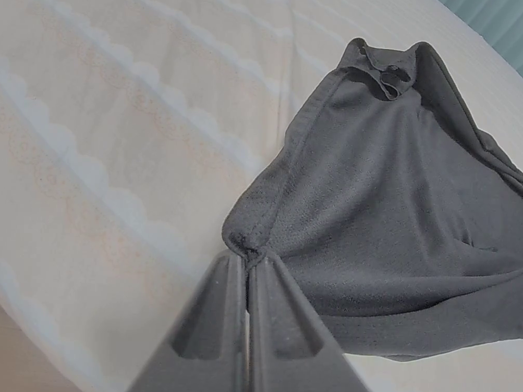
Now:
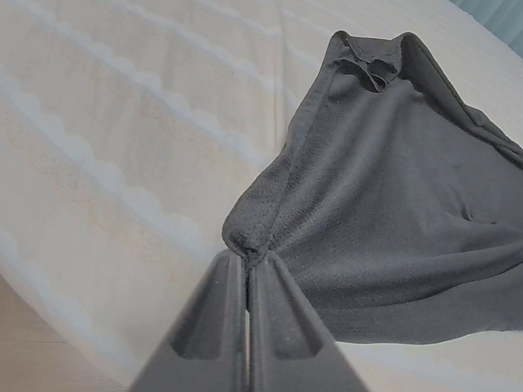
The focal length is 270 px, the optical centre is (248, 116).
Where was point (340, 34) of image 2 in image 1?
[358, 41]
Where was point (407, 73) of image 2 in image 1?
[420, 86]
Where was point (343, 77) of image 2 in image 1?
[350, 85]
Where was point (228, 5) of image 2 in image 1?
[238, 1]
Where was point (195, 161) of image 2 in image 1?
[187, 165]
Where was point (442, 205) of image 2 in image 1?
[446, 232]
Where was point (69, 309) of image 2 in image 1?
[37, 313]
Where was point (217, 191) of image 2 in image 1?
[208, 199]
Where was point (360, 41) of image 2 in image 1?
[375, 51]
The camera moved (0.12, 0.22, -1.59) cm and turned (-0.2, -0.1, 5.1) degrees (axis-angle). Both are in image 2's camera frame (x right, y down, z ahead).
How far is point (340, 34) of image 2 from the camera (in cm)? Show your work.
Same point in image 1: (358, 41)
Lens distortion: too large to triangulate
Depth ~ 31.9 cm
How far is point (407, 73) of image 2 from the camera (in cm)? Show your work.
Same point in image 1: (420, 86)
Lens distortion: too large to triangulate
Depth ~ 28.0 cm
